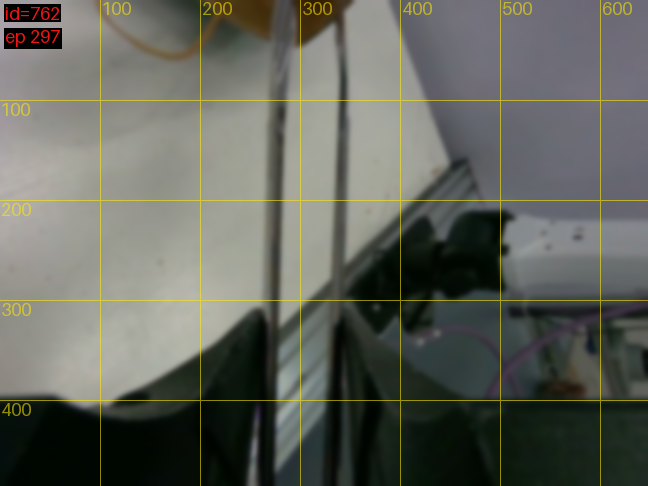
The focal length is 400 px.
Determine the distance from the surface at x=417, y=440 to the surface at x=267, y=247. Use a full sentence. The 3D distance between the surface at x=417, y=440 and the surface at x=267, y=247 comes to 34.5 cm.
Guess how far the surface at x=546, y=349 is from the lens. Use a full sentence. Measured from the camera, the surface at x=546, y=349 is 89.8 cm away.
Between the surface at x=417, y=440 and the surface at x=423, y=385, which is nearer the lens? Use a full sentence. Between the surface at x=417, y=440 and the surface at x=423, y=385, the nearer to the camera turns out to be the surface at x=417, y=440.
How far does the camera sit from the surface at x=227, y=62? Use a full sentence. The depth of the surface at x=227, y=62 is 38.1 cm.
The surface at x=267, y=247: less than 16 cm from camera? No.
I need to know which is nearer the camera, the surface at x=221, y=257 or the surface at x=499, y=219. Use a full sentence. Of the surface at x=221, y=257 and the surface at x=499, y=219, the one in front from the camera's view is the surface at x=221, y=257.
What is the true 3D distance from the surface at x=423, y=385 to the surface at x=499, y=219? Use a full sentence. A string stretched from the surface at x=423, y=385 to the surface at x=499, y=219 would measure 38.4 cm.
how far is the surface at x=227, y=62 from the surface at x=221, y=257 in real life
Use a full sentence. In the real scene, the surface at x=221, y=257 and the surface at x=227, y=62 are separated by 19.1 cm, point to point.
